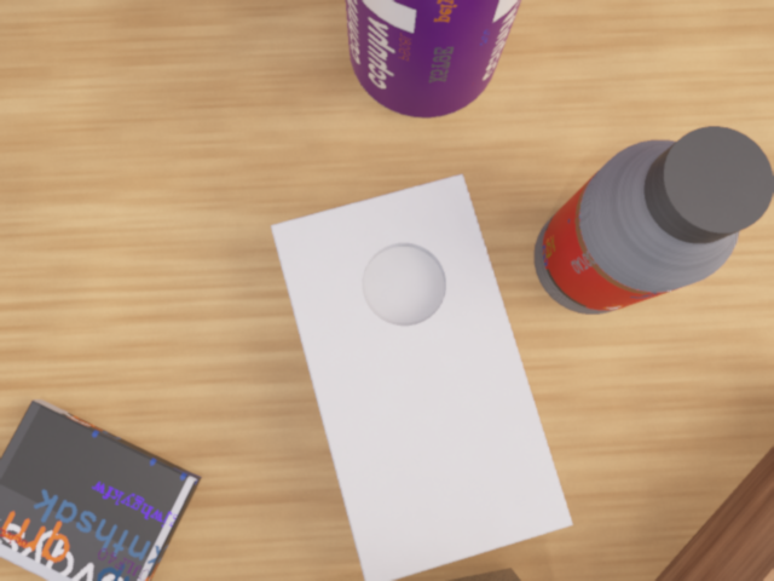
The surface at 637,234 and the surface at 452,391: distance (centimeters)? approx. 8.4 cm
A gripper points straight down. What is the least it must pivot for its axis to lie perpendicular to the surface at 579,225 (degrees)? approx. 89°
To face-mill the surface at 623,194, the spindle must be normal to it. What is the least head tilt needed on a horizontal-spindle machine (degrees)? approx. 28°
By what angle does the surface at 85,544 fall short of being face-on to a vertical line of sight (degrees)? approx. 0°
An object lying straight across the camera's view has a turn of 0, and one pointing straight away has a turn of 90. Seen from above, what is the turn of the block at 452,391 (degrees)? approx. 74°
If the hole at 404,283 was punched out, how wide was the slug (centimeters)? approx. 3.1 cm
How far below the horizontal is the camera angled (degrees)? approx. 81°
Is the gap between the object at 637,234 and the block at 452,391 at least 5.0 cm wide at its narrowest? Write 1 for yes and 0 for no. 0
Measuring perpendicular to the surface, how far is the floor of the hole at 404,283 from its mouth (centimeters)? approx. 0.7 cm
